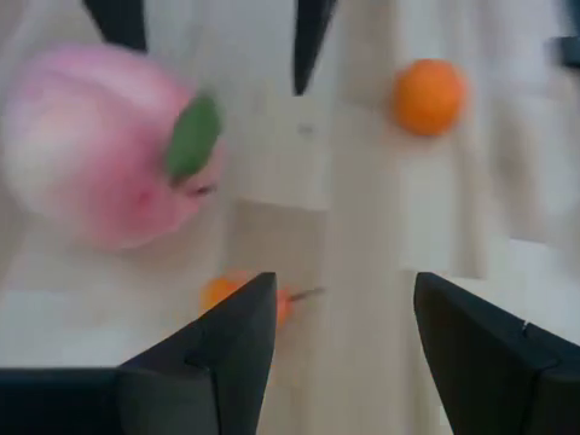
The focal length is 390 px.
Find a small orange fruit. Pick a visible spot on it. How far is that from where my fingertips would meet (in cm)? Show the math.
Where the fingertips would meet: at (353, 290), depth ≈ 11.0 cm
Small orange fruit: at (430, 90), depth ≈ 21.8 cm
Ahead = object depth − fingertip depth = 21.8 − 11.0 = 10.8 cm
Right of the fingertips ≈ 5.4 cm
Down from the fingertips ≈ -9.3 cm
Total distance = √(ahead² + right² + down²) = √(10.8² + 5.4² + (-9.3)²) = 15.2 cm
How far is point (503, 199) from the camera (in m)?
0.233
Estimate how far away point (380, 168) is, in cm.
22.5
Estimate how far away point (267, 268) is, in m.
0.190
